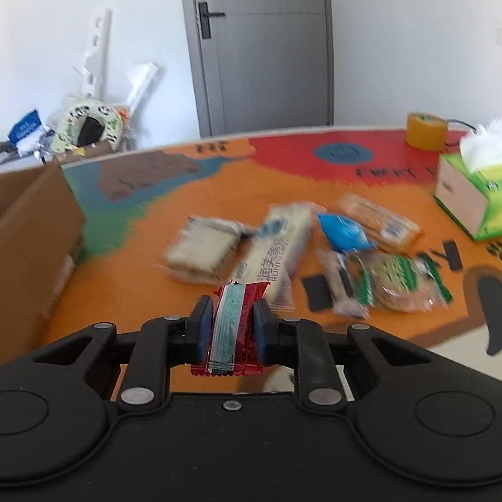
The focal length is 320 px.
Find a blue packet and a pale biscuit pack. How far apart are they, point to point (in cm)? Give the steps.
Blue packet: at (343, 232), depth ~ 26.1 cm
Pale biscuit pack: at (204, 247), depth ~ 27.0 cm
Difference in the image plane ~ 11.8 cm
Depth difference = 27.0 - 26.1 = 0.9 cm
Straight-line distance = sqrt(difference in the image plane**2 + depth difference**2) = sqrt(11.8**2 + 0.9**2) = 11.8 cm
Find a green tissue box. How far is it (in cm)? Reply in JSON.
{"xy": [488, 198], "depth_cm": 23.8}
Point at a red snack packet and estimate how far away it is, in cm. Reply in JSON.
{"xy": [235, 326], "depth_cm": 12.0}
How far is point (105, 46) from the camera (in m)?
1.52
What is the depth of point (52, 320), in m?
0.24
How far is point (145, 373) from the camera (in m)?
0.07
